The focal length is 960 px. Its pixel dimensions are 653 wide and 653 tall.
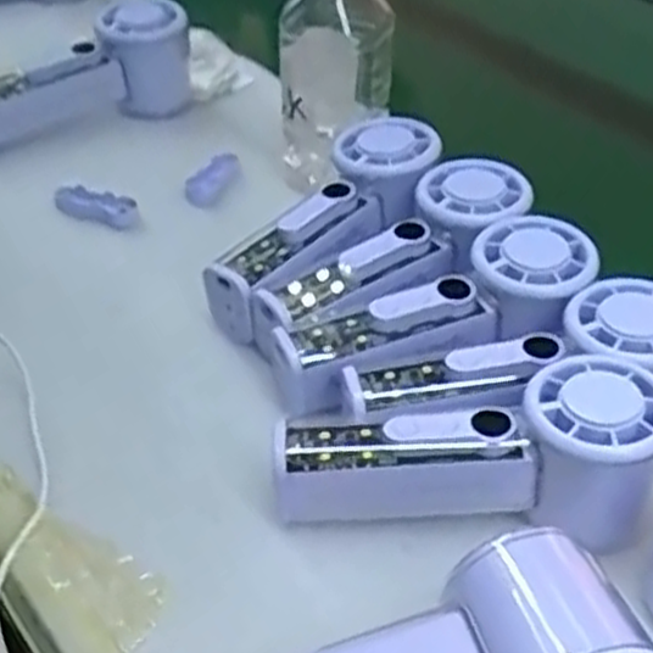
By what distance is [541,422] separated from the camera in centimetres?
35.6

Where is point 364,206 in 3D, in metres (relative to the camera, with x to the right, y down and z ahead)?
(0.020, -0.062, 0.502)

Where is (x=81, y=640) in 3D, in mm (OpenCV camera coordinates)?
(-88, 112, 343)

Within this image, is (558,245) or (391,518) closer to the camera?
(391,518)

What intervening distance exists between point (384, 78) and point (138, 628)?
1.121ft

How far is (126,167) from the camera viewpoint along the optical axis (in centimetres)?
69.4

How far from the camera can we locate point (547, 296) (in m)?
0.424

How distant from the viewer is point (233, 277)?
0.456 m

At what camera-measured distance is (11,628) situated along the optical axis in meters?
0.367

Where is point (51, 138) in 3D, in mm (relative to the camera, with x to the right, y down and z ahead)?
(-177, -121, 644)

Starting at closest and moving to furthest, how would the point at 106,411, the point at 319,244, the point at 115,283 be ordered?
1. the point at 319,244
2. the point at 115,283
3. the point at 106,411

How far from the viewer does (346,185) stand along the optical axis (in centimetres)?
50.0

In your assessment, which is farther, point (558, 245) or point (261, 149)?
point (261, 149)

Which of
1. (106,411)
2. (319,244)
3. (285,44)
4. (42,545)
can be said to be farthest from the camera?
(106,411)

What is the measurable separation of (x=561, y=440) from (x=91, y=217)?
1.050 ft

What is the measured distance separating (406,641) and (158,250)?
334 millimetres

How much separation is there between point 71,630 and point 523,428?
18.3 centimetres

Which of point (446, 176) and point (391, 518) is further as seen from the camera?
point (446, 176)

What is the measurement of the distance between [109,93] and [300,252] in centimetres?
24.1

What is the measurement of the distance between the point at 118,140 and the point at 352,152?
0.232 meters

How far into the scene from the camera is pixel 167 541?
72.4cm

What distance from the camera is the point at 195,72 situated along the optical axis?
2.229 ft

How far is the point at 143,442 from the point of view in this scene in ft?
2.245
